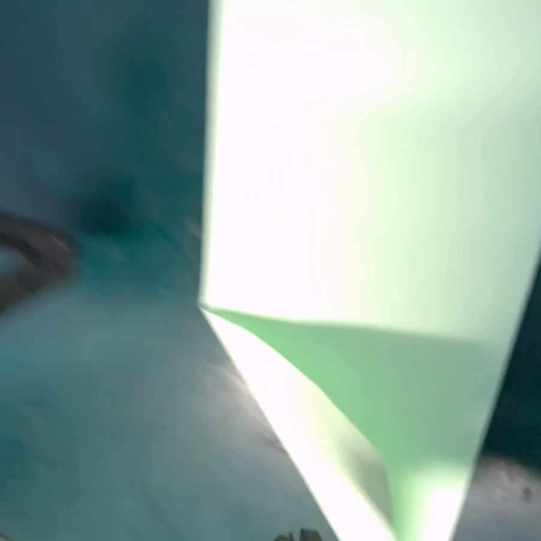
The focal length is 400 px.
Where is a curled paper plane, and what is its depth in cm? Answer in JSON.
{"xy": [396, 113], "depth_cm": 10.9}
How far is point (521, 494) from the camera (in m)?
0.116
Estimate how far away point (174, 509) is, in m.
0.182
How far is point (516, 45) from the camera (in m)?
0.095
